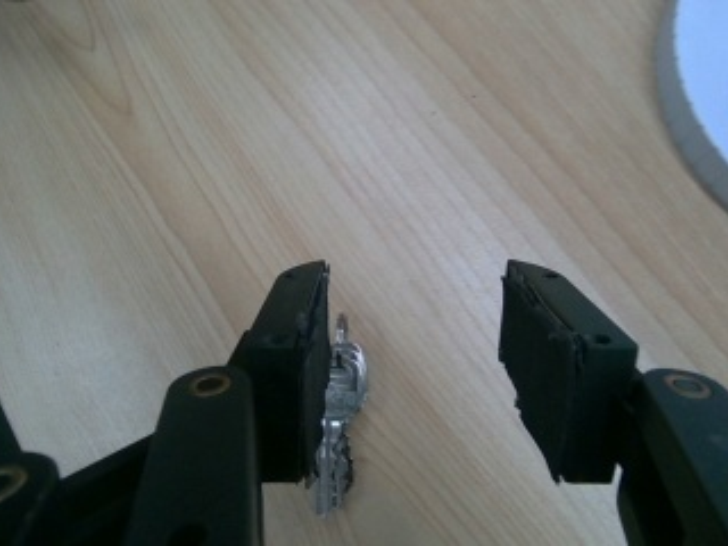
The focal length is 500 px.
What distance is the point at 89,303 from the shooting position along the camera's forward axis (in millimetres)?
200

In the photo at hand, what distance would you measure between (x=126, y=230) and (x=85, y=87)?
0.242 feet

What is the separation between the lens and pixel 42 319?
7.91 inches

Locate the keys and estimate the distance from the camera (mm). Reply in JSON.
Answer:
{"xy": [340, 415], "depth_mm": 174}

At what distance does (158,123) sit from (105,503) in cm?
19.0

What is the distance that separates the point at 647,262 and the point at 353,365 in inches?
4.62

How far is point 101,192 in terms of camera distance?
21.2cm

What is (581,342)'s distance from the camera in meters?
0.073

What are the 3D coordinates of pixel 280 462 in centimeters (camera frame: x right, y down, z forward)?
(-1.3, 2.9, 7.7)

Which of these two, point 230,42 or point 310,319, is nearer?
point 310,319

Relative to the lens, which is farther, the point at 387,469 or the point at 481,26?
the point at 481,26

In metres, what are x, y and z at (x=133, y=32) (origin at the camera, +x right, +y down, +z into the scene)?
(-0.106, -0.111, 0.229)

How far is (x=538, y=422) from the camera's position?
84 millimetres

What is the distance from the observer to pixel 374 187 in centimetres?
20.1

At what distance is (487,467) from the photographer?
173mm

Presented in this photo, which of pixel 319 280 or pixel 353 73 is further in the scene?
pixel 353 73

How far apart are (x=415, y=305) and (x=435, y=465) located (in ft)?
0.189

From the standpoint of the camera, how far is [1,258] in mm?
209
